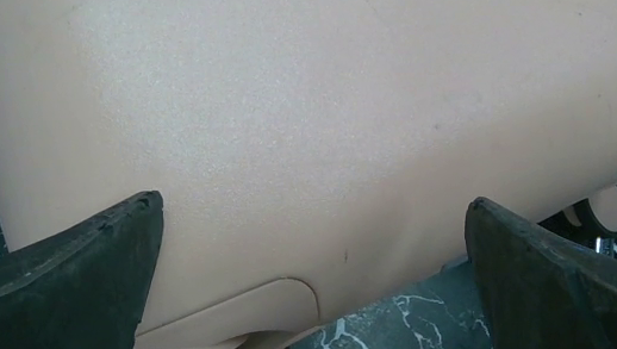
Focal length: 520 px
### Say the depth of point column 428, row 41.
18.2 centimeters

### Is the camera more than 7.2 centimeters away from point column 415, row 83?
Yes

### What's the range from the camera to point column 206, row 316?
15.8 centimeters

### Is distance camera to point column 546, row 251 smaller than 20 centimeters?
Yes

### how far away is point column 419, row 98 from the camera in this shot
17.7 centimeters

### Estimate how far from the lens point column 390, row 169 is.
17.0 centimeters

